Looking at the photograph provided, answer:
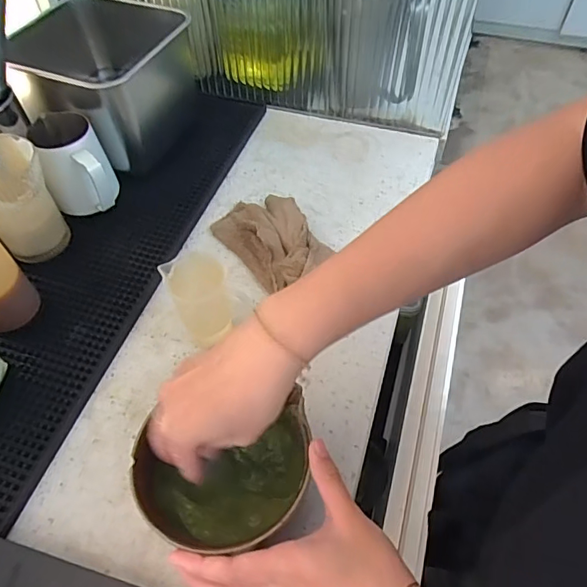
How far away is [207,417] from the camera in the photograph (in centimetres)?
26.8

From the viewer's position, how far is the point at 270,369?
262mm

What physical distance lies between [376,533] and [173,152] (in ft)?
1.577

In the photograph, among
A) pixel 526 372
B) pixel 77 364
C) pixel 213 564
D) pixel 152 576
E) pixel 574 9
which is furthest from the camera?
pixel 574 9

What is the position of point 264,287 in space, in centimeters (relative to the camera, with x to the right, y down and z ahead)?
(-3.0, -0.6, 48.9)

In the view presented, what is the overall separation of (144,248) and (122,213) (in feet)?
0.198

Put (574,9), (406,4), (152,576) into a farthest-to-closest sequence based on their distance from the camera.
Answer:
(574,9) → (406,4) → (152,576)

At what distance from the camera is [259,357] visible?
26.1cm

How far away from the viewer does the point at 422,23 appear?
0.564 metres

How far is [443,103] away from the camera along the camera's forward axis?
596 millimetres

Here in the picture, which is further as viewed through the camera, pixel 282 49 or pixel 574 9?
pixel 574 9

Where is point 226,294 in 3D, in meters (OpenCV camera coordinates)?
(-0.060, 0.001, 0.423)

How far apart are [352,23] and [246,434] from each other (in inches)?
20.09

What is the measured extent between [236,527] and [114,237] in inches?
13.35

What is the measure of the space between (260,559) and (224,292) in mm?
215

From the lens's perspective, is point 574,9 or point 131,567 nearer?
point 131,567

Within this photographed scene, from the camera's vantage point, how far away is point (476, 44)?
1.956 metres

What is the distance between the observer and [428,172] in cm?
59.0

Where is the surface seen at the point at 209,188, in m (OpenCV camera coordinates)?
(-0.102, -0.127, 0.574)

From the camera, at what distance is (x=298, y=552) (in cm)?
28.8

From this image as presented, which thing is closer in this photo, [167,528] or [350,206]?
[167,528]

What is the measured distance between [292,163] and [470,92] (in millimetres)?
1469

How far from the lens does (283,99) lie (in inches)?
25.79
